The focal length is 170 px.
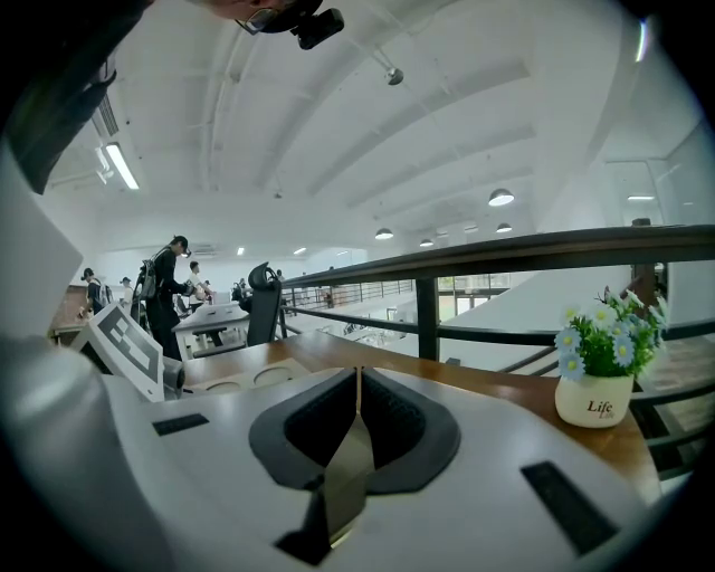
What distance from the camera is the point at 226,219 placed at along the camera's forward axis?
3432 millimetres

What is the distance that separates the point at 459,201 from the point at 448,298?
441.7 centimetres

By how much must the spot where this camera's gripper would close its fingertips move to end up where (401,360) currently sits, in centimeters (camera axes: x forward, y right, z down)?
(32.8, 12.5, 15.8)

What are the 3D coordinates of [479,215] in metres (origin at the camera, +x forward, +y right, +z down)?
(5.188, 4.459, -2.543)

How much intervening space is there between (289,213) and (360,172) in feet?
7.359

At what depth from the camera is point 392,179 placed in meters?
4.184

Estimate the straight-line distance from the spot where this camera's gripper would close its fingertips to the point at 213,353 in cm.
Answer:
82.1

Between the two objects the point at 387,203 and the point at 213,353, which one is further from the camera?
the point at 387,203

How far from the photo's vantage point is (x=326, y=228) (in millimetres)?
5221

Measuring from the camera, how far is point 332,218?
5.225m

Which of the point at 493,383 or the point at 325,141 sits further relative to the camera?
the point at 325,141

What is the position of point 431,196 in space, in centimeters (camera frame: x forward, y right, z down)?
(474.3, 230.4, -278.2)

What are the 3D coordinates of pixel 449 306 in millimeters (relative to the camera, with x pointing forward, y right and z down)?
(7331, 4261, 1072)

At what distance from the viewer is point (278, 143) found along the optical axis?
244.3 cm

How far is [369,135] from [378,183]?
174.2 cm

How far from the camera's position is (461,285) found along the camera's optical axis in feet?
22.511

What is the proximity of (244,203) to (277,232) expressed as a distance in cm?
118.8

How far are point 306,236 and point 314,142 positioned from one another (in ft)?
8.837

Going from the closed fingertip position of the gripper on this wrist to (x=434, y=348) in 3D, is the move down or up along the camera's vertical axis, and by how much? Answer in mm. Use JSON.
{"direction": "down", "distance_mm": 144}

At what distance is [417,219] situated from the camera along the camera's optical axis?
619.3cm

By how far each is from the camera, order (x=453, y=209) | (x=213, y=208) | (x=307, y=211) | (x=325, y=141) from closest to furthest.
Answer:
(x=325, y=141), (x=213, y=208), (x=307, y=211), (x=453, y=209)

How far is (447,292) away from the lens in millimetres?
7431

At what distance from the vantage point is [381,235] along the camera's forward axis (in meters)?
4.710

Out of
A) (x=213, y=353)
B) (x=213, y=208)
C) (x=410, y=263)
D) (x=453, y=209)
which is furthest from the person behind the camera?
(x=453, y=209)

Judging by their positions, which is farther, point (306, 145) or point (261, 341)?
point (306, 145)

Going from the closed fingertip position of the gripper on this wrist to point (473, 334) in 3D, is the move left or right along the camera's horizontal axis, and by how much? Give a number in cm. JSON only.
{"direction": "right", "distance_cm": 32.1}

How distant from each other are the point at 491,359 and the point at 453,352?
1.438 feet
